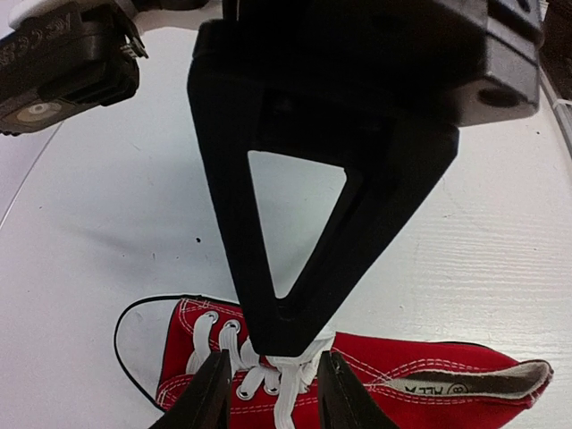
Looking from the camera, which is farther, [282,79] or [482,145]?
[482,145]

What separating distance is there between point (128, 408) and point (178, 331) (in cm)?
10.1

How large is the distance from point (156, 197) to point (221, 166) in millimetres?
236

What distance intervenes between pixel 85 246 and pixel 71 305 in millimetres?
63

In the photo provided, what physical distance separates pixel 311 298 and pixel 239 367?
8.9cm

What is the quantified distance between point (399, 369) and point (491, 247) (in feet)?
0.434

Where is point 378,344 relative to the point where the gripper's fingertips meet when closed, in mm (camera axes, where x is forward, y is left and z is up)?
(31, -45, -10)

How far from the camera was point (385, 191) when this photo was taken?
0.071m

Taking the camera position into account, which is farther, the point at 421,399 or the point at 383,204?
the point at 421,399

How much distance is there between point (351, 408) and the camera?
0.195ft

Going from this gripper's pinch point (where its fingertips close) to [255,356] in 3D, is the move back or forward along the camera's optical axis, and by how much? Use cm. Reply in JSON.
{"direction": "forward", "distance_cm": 4.2}

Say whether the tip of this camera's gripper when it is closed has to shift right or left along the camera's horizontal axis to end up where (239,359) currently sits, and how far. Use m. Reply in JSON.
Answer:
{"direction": "left", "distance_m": 0.020}

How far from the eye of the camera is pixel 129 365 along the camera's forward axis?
0.156 meters

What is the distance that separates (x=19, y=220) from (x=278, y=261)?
385mm

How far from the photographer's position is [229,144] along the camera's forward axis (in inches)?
2.44

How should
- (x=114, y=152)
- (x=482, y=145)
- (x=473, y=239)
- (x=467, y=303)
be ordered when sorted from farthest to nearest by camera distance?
(x=114, y=152), (x=482, y=145), (x=473, y=239), (x=467, y=303)

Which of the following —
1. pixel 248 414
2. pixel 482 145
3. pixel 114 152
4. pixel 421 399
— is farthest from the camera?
pixel 114 152

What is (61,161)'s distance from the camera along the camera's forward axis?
36.2cm

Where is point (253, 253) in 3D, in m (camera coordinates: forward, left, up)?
(0.074, 0.006, -0.011)

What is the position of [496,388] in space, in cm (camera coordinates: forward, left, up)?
(9.5, -9.7, -8.0)

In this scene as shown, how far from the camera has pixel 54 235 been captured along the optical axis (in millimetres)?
288

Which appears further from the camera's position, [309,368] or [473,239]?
[473,239]

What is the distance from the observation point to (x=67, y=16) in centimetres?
5.2

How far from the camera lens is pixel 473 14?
0.036 m

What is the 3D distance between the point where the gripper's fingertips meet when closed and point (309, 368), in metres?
0.043

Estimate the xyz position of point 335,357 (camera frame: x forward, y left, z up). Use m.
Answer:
(0.085, -0.018, -0.046)

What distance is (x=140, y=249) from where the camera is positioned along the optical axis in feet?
0.819
